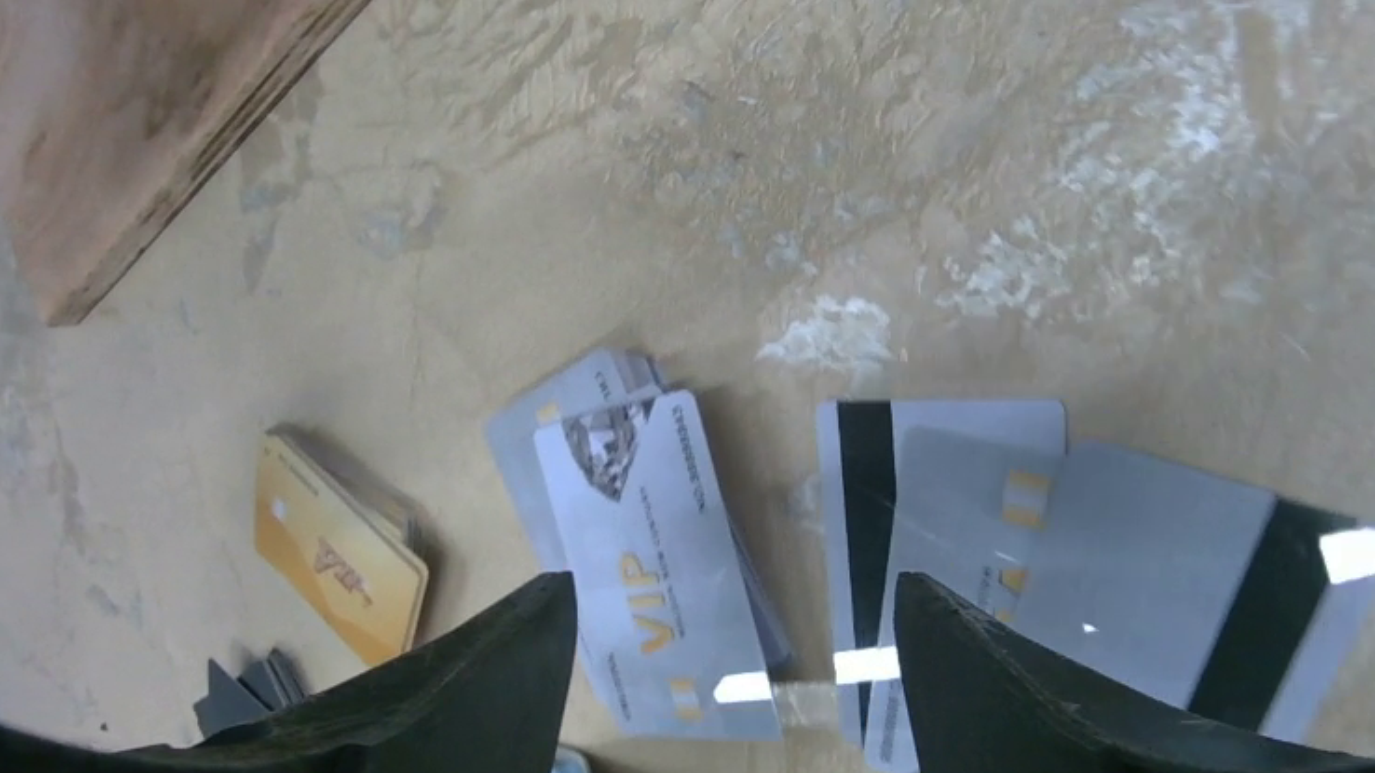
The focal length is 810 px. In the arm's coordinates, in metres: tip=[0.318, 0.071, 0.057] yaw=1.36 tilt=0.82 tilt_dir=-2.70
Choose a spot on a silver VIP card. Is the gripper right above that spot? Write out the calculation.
Silver VIP card: at (675, 658)
Going straight down, the gripper lands at: (846, 534)
Gap right in the image ≈ -0.039 m
Gap up in the image ≈ -0.036 m
Image right, in the arm's axes = (cos(yaw), sin(yaw)) = (cos(1.36), sin(1.36)) = (0.209, 0.978)
Image up, in the arm's axes = (-sin(yaw), cos(yaw)) = (-0.978, 0.209)
Move = gap right * image right + gap up * image up = -0.039 * (0.209, 0.978) + (-0.036) * (-0.978, 0.209) = (0.027, -0.046) m
Goal = tip + move = (0.318, 0.071) + (0.027, -0.046) = (0.345, 0.025) m
Length of the move = sqrt(0.027^2 + (-0.046)^2) = 0.053 m
Lined up (within 0.02 m)? 0.053 >= 0.02, so no
